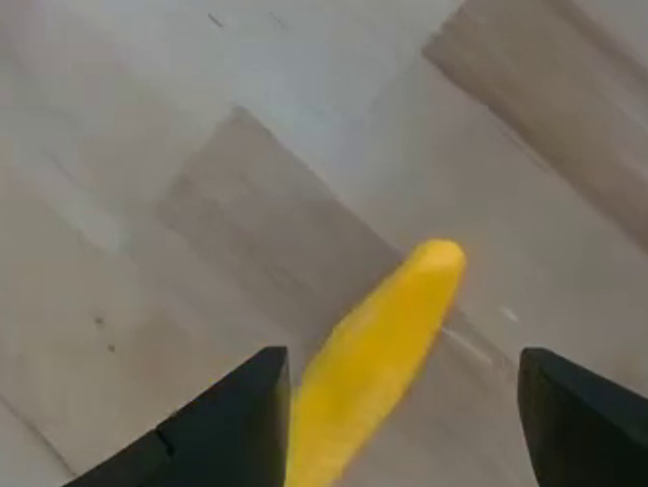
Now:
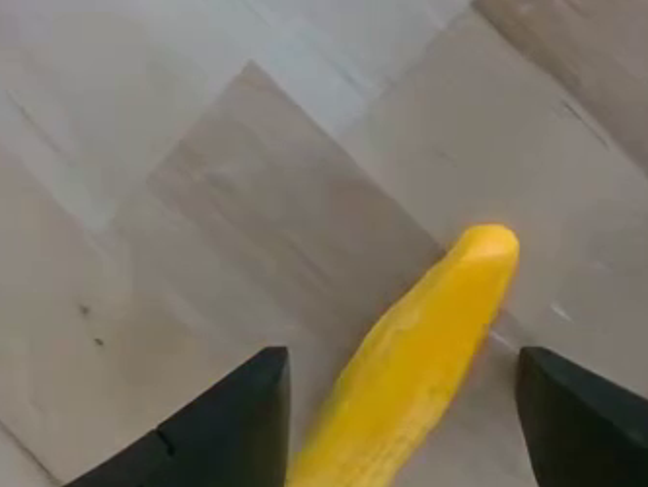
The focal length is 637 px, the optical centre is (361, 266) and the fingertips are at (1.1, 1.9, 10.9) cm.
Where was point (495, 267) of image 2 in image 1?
[445, 275]
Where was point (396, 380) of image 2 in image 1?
[357, 372]
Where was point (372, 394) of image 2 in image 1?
[336, 383]
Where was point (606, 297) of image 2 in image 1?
[547, 299]
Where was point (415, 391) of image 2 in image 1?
[374, 381]
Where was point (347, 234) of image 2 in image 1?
[320, 247]
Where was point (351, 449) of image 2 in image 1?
[316, 431]
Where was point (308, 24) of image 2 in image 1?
[285, 70]
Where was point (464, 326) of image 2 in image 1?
[419, 324]
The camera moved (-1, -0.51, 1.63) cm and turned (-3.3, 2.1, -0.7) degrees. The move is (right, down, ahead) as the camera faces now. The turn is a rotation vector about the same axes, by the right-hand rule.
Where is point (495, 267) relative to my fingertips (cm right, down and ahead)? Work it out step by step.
Match in image 1: (445, 275)
Lens distortion: small
Corrected for the turn = (445, 275) rotated by (3.3, -2.1, 0.7) degrees = (422, 239)
Shift in x = 422 - 495 = -73 px
Pixels from centre = 422 - 361 = 61 px
Depth = (focal length * move right - pixels from centre * move ahead) / shift = (637 * (-1) - 61 * 1.63) / (-73) = (-637 - 99.43) / (-73) = -736.43 / (-73) = 10.1 cm
Right of the camera = (x - centre x) * depth / focal length = (495 - 361) * 10.1 / 637 = 2.1 cm
Down from the camera = (y - centre y) * depth / focal length = (267 - 266) * 10.1 / 637 = 0.0 cm
From the fingertips = (right, down, depth) - fingertips = (2.1, 0.0, 10.1) - (1.1, 1.9, 10.9) = (1.0, -1.9, -0.8) cm
Is that point where the fingertips would close? no
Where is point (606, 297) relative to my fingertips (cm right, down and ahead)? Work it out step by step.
Match in image 1: (547, 299)
Lens distortion: small
Corrected for the turn = (547, 299) rotated by (3.3, -2.1, 0.7) degrees = (521, 264)
Shift in x = 521 - 606 = -85 px
Pixels from centre = 521 - 361 = 160 px
Depth = (focal length * move right - pixels from centre * move ahead) / shift = (637 * (-1) - 160 * 1.63) / (-85) = (-637 - 260.8) / (-85) = -897.8 / (-85) = 10.6 cm
Right of the camera = (x - centre x) * depth / focal length = (606 - 361) * 10.6 / 637 = 4.1 cm
Down from the camera = (y - centre y) * depth / focal length = (297 - 266) * 10.6 / 637 = 0.5 cm
From the fingertips = (right, down, depth) - fingertips = (4.1, 0.5, 10.6) - (1.1, 1.9, 10.9) = (3.0, -1.4, -0.3) cm
Is that point where the fingertips would close? maybe
